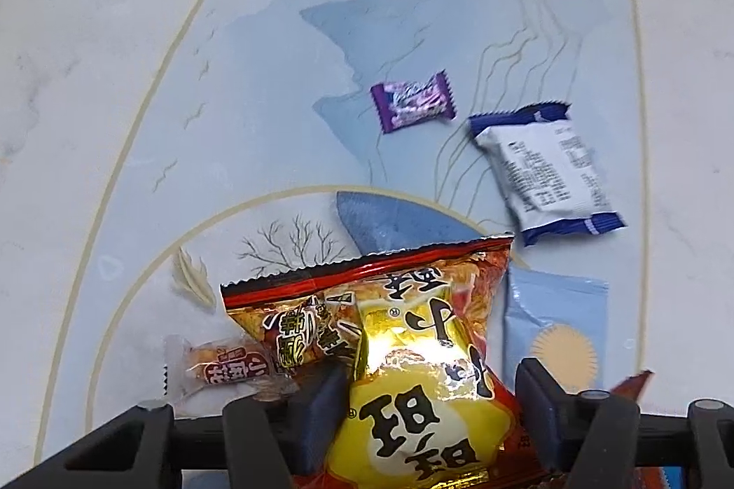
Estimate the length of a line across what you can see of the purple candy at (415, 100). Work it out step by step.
Physical size ≈ 4.0 cm
Edges: (377, 109), (450, 93)
Size in pixels = √((450 - 377)² + (109 - 93)²) = 75 px
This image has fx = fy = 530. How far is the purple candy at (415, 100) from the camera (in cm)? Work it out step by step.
Distance = focal length · physical size / size in pixels = 530 · 4.0 / 75 = 28.3 cm
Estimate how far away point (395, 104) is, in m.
0.270
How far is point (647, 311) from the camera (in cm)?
28.0
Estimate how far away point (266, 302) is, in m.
0.158
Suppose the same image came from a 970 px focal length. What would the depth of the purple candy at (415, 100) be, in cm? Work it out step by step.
Distance = focal length · physical size / size in pixels = 970 · 4.0 / 75 = 51.7 cm
